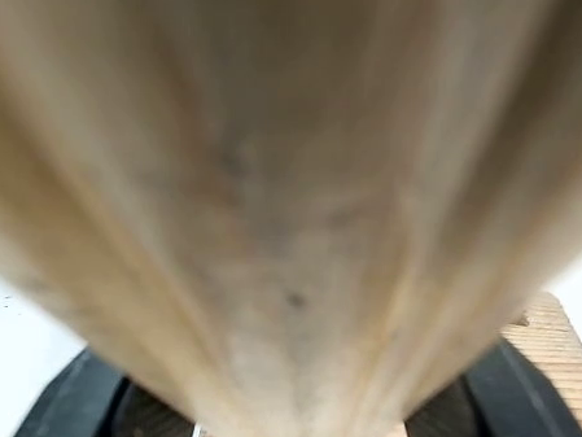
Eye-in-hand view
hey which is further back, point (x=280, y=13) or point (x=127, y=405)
Point (x=127, y=405).
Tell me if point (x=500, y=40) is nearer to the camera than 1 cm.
No.
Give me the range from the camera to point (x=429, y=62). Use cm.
3.3 cm.
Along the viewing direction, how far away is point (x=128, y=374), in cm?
6.3 cm.
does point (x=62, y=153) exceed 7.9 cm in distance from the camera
No.
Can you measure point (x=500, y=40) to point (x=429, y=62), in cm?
0.6 cm.
